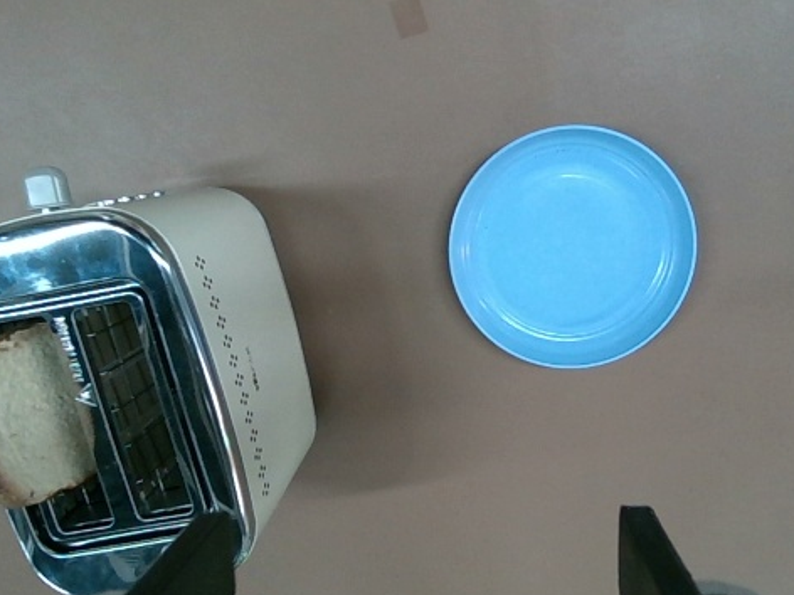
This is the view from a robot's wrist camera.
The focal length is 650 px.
Operator: When adding a border on one side to centre the toaster, which side is left without a border, right or left?
Robot: Right.
Operator: Is the toaster inside a full-height crop that spans from the image's left edge to the gripper?
Robot: Yes.
Operator: To centre the blue plate located at 572,226 in the shot, which way should the camera pan, right or left?
Robot: Right.
